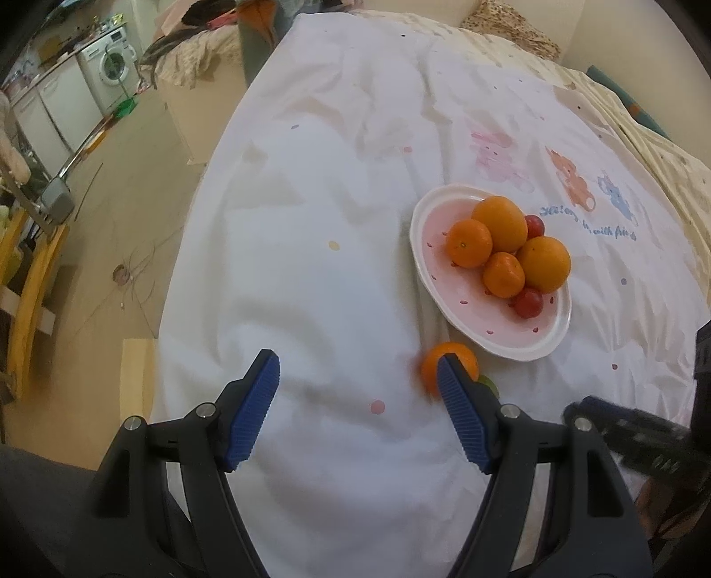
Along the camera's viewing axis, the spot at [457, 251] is 235 millimeters out.
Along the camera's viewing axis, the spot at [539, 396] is 196 millimeters out.
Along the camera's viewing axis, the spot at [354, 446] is 164 millimeters out.
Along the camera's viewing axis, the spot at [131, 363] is 477 millimeters out.
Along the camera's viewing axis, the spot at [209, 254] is 231 millimeters out.
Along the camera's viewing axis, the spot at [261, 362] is 103 millimeters out.
